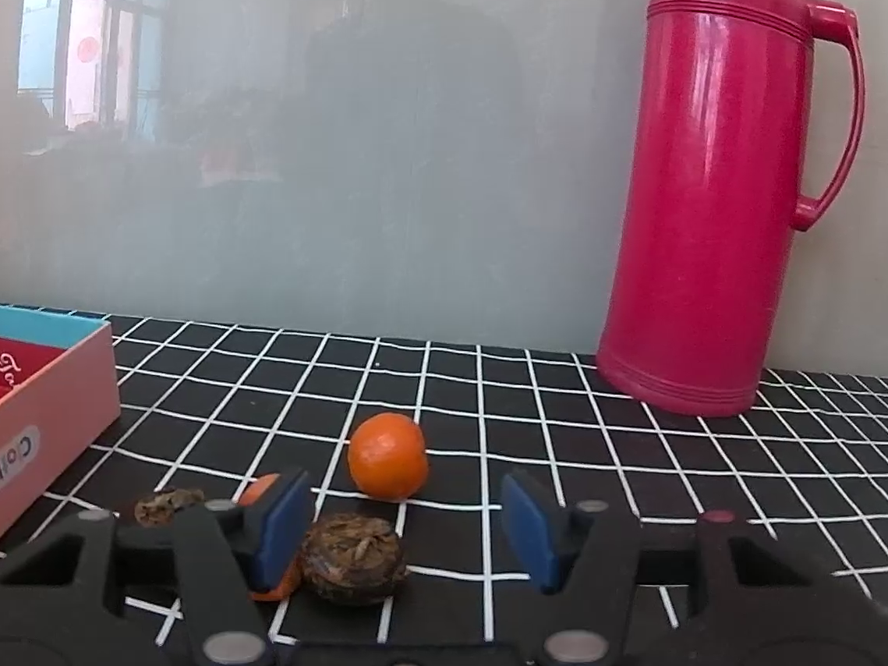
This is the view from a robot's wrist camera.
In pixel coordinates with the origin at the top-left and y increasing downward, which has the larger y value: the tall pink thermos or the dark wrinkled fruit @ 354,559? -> the dark wrinkled fruit
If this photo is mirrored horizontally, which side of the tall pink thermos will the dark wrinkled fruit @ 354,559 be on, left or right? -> right
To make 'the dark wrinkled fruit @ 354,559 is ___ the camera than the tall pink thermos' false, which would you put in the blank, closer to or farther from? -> farther from
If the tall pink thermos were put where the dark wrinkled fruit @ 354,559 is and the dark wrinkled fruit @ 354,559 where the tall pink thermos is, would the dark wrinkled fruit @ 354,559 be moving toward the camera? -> no
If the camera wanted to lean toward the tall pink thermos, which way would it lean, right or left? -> right
